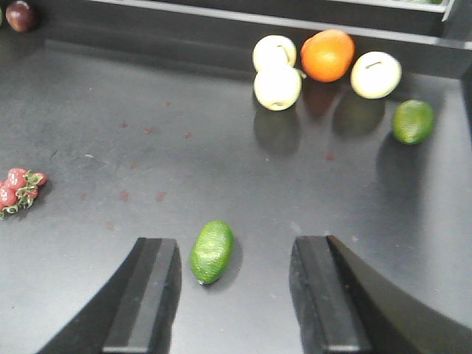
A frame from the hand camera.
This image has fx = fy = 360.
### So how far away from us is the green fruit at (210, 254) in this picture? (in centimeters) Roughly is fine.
45 cm

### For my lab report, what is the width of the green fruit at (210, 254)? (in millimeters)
47 mm

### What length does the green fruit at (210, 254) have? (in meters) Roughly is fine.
0.08 m

